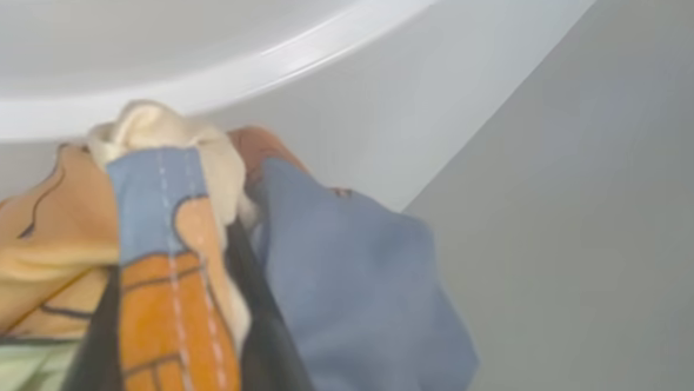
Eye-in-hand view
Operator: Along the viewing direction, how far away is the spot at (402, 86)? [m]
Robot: Estimated at 0.318 metres.
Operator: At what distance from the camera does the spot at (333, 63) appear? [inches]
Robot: I'd say 10.9 inches.
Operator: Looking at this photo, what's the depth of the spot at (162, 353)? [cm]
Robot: It's roughly 6.7 centimetres from the lens.
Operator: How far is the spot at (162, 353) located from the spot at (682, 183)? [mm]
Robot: Around 898 millimetres, point to point.
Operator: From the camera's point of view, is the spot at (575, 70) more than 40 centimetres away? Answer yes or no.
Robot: Yes
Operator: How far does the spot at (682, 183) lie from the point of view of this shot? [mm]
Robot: Roughly 849 millimetres from the viewpoint.
